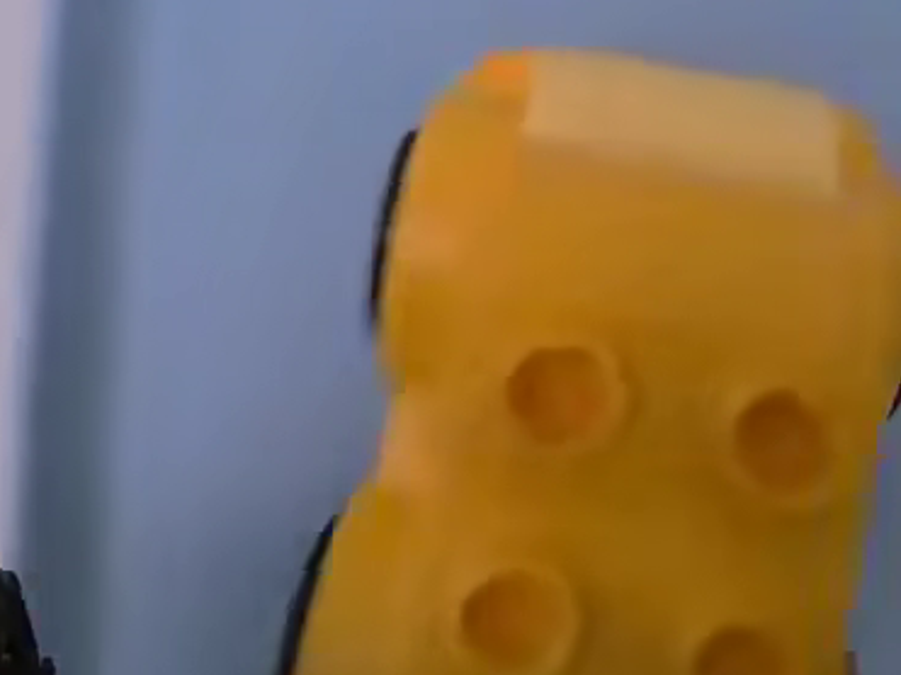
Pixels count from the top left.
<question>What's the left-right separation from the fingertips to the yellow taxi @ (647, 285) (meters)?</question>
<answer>0.011 m to the right</answer>
